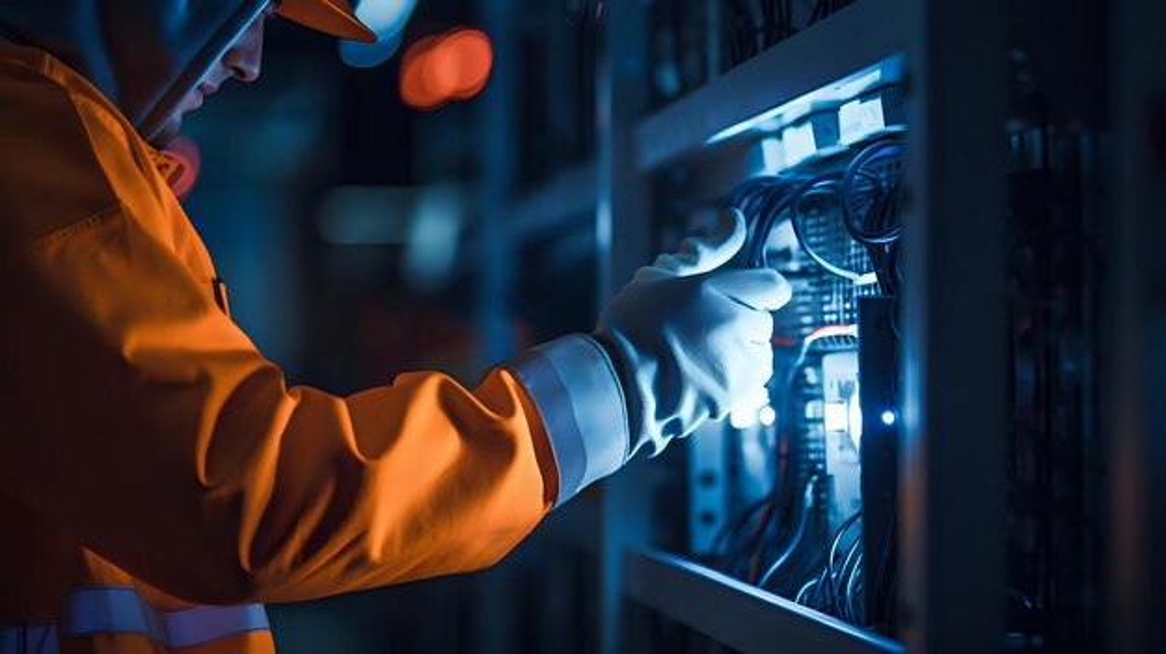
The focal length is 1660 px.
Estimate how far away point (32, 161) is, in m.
0.96
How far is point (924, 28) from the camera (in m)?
1.00
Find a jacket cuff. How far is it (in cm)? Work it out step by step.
Position in the image: (576, 408)
Opposite edges: (557, 340), (598, 477)
Span in pixels = √((598 − 557)² + (477 − 340)²) = 143 px
True span ≈ 9.4 cm
Distance = focal length × true span / span in pixels = 1660 × 9.4 / 143 = 109.1 cm
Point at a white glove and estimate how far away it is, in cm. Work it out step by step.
Position in the image: (693, 336)
Opposite edges: (630, 457), (744, 217)
Span in pixels = √((744 − 630)² + (457 − 217)²) = 266 px
True span ≈ 18.2 cm
Distance = focal length × true span / span in pixels = 1660 × 18.2 / 266 = 113.6 cm
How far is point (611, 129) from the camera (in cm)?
145.5
